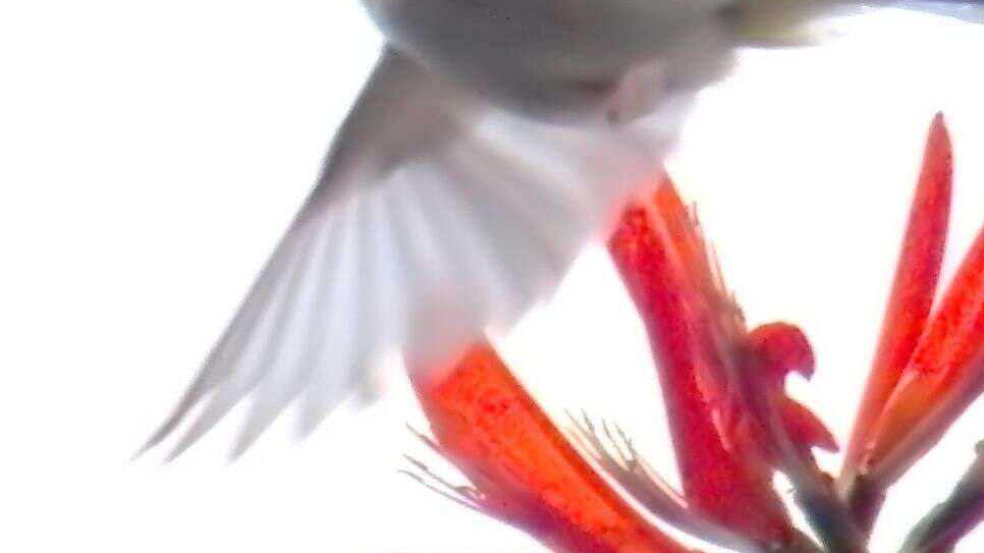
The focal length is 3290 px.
Give me the longest visible dimension of the red petal at (x=688, y=374). (in centimetres) Tell me briefly.
Answer: Around 4.7 cm, longest side.
Report the depth value at the red petal at (x=688, y=374). (in centimetres) Answer in a sentence.
Answer: I'd estimate 44.0 cm.
